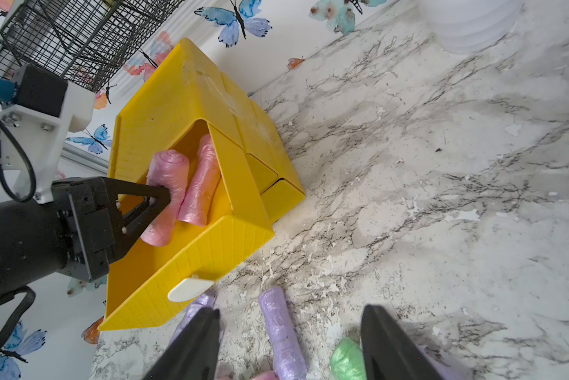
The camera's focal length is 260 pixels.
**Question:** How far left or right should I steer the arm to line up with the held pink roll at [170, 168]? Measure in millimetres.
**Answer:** Left 116 millimetres

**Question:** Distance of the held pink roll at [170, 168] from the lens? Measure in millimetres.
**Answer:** 265 millimetres

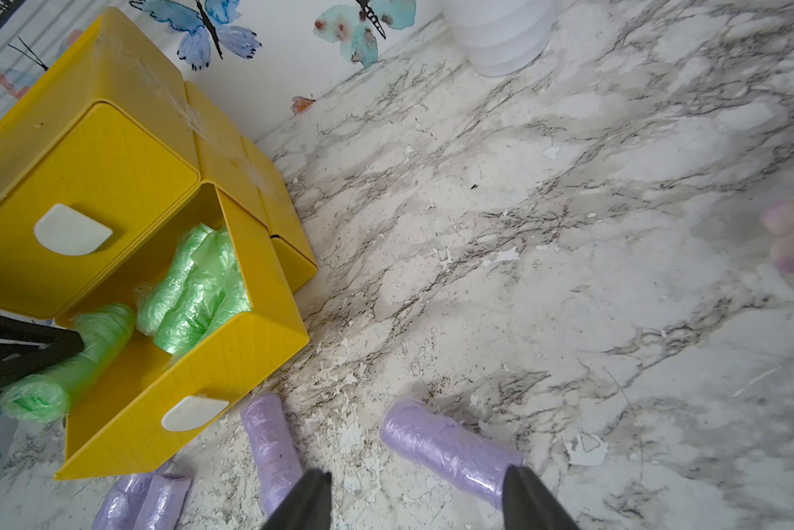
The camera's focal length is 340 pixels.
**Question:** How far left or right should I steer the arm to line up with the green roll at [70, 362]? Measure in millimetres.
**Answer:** Left 248 millimetres

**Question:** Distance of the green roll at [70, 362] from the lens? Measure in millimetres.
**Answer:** 249 millimetres

